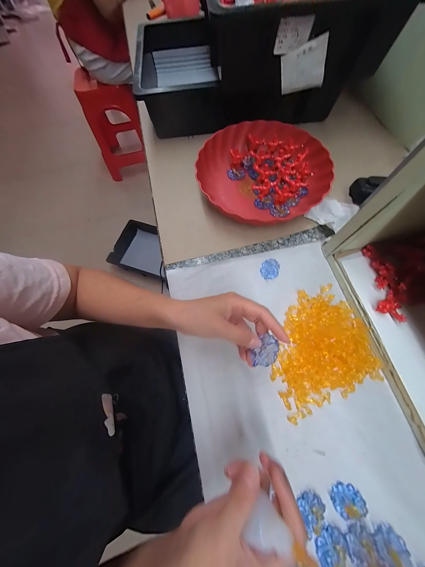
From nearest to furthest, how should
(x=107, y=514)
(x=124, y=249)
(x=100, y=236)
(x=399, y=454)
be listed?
1. (x=107, y=514)
2. (x=399, y=454)
3. (x=124, y=249)
4. (x=100, y=236)

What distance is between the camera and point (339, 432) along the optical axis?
0.766 ft

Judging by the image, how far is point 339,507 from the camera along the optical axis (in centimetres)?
20.7

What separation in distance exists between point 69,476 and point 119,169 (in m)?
1.729

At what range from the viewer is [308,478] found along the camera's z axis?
22.0cm

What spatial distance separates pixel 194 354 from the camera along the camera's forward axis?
0.896ft

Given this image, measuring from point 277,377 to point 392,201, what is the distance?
0.831 feet

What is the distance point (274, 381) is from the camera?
0.256 m

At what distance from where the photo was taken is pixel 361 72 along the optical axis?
30.2 cm

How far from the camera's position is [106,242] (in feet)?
4.851

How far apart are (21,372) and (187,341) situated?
0.176 metres

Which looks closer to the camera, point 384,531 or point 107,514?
point 107,514

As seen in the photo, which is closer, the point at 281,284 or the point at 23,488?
the point at 23,488

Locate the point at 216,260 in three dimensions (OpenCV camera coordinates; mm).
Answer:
(8, -42, 322)

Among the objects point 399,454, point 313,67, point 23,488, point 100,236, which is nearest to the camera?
point 23,488

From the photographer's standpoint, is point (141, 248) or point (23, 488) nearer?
point (23, 488)

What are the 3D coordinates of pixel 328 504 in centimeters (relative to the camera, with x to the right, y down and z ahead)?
(13.5, 25.8, 20.9)

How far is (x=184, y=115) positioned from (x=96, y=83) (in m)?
1.129

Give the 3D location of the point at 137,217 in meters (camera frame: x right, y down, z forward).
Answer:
(-0.562, -0.499, 1.349)

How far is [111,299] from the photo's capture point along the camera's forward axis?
0.816 ft

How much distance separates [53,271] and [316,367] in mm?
385

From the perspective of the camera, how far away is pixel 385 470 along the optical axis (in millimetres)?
221

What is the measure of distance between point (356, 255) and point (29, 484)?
1.458ft
